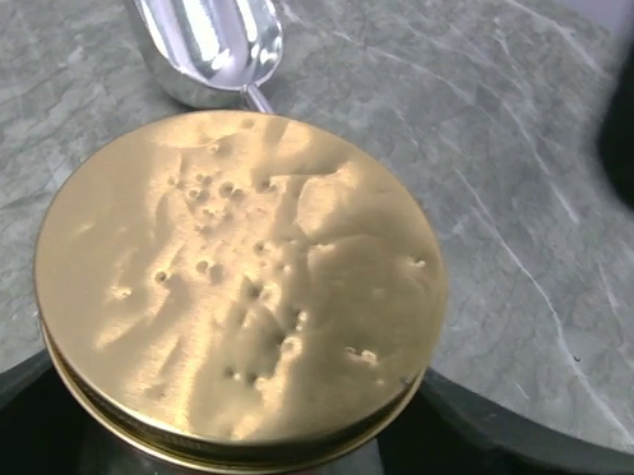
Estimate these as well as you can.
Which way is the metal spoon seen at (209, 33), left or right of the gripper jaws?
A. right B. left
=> B
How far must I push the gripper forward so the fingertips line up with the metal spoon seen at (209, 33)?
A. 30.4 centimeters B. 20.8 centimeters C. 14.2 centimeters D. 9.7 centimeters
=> C
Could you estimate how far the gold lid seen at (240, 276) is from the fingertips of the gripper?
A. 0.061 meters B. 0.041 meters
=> A
